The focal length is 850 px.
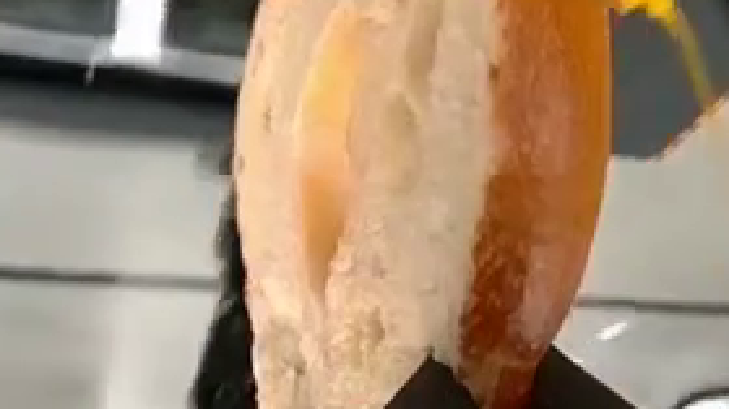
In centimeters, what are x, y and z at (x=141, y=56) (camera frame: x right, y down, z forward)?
(-5.3, -3.5, 20.6)

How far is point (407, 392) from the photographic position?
88 millimetres

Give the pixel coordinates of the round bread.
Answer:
(415, 110)

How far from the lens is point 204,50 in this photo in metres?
0.207

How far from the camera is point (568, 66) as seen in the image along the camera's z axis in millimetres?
86

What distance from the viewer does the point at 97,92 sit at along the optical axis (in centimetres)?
21.3

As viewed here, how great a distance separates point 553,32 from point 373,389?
0.160 feet

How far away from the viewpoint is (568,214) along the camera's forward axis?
0.284 ft

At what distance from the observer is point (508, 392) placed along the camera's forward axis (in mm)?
89

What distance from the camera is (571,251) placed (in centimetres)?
8.8

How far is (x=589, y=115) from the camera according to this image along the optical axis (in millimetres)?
87

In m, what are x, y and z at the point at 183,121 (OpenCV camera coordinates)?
(-0.047, -0.022, 0.225)
